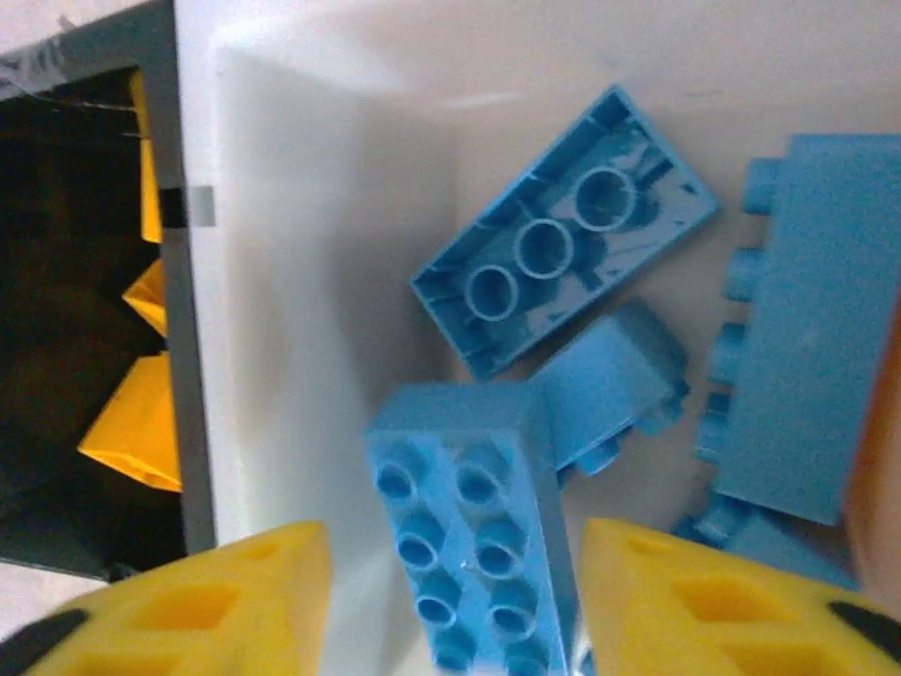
* **distance from fingertips to the black bin at [71, 282]:** 16 centimeters
* **TCP correction for the white bin at [311, 282]:** left: 3 centimeters / up: 3 centimeters
* **depth at the white bin at [311, 282]:** 11 centimeters
